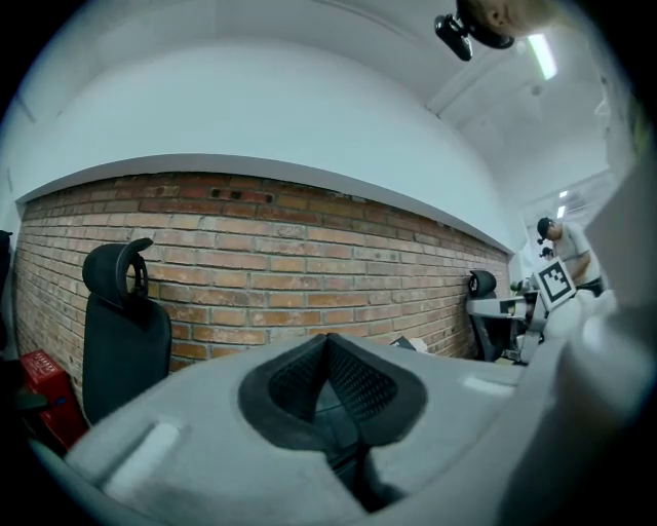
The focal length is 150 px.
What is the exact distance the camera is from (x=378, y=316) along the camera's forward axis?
1.915 ft

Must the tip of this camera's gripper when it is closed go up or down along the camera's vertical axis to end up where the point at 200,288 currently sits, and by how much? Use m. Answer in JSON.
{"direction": "down", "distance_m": 0.031}

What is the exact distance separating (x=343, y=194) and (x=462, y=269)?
95.9cm

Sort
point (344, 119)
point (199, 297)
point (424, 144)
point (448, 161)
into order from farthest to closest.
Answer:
point (448, 161), point (424, 144), point (344, 119), point (199, 297)

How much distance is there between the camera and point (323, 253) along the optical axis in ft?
1.809

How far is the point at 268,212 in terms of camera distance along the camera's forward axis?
506mm

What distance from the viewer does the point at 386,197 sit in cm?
58.8

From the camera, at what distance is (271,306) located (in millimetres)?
461

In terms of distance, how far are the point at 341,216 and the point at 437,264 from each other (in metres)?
0.623

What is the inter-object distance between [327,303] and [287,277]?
0.163 metres

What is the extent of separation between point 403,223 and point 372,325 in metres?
0.509

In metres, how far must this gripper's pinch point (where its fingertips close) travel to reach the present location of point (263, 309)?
0.413

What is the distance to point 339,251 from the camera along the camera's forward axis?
0.573 meters

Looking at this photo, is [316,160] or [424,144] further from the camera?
[424,144]

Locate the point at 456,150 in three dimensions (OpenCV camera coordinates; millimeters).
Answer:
(1123, -972, 953)

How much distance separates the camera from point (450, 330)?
73.8 cm

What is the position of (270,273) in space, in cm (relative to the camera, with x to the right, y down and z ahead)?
(-18.5, 4.1, 47.8)

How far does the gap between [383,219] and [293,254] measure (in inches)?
17.24

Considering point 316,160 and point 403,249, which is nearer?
point 316,160

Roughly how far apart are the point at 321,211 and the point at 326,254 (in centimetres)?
16.9

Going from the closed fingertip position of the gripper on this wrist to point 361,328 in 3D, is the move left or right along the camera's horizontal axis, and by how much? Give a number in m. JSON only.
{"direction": "right", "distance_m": 0.119}

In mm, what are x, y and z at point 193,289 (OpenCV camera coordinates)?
(-416, 87, 386)

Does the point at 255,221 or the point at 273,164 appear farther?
the point at 255,221

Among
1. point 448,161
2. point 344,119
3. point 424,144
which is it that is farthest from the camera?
point 448,161

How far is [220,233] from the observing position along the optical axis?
441 mm

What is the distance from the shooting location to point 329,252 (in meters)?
0.558

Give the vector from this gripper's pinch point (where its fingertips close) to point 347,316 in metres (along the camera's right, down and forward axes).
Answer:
(0.061, 0.150, 0.430)
